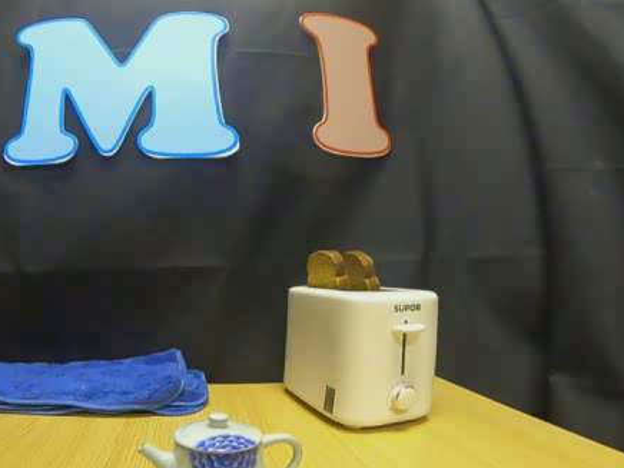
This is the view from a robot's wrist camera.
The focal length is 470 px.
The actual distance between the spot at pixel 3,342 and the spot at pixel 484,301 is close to 756 mm.
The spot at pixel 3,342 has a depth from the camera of 521 mm.
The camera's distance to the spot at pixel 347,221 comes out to 705 mm.
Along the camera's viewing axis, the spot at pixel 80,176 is 566 mm out.
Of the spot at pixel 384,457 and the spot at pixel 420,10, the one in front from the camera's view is the spot at pixel 384,457.
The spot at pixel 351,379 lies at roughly 441 mm from the camera.
